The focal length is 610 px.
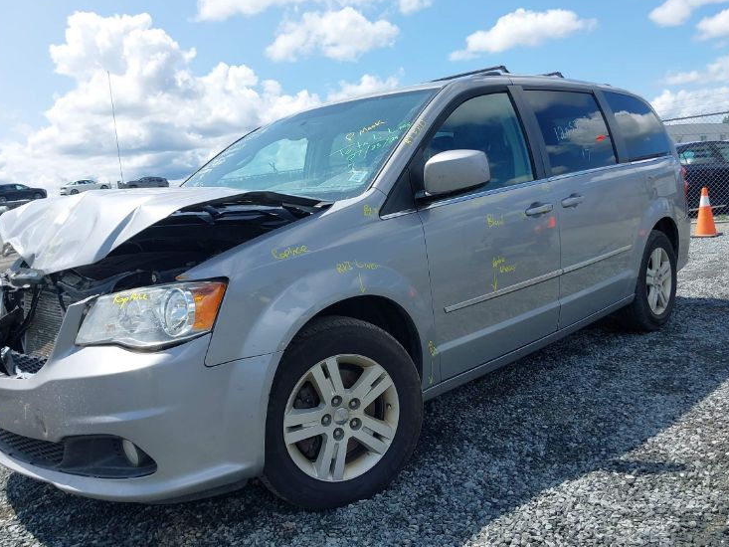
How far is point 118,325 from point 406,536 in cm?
128

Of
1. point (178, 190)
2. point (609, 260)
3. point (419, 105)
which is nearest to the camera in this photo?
point (178, 190)

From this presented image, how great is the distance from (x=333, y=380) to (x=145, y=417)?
73 cm

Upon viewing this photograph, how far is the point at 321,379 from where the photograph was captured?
237 cm

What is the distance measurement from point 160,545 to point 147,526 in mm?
162

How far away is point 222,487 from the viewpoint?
2.14 m

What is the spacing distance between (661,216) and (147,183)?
32141 mm

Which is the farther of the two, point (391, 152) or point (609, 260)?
point (609, 260)

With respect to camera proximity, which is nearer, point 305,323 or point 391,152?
point 305,323

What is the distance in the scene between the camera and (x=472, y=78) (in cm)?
336

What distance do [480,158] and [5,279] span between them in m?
2.30

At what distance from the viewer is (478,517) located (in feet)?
7.66

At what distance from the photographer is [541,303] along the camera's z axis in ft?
11.3

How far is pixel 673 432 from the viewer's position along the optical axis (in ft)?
9.73

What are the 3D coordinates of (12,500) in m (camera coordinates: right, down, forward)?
(-1.58, 1.02, 2.69)

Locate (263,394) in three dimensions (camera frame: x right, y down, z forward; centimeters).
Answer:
(-36, 43, 217)

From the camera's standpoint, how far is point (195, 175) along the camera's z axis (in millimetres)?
3850

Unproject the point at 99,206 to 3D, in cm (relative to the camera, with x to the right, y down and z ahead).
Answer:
(-105, -27, 238)

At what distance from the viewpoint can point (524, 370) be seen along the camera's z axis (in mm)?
4010

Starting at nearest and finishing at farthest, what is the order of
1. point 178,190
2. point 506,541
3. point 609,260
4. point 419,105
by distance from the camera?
point 506,541, point 178,190, point 419,105, point 609,260

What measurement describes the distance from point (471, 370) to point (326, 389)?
0.98m

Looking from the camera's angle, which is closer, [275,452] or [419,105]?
[275,452]

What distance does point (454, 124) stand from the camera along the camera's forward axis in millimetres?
3120
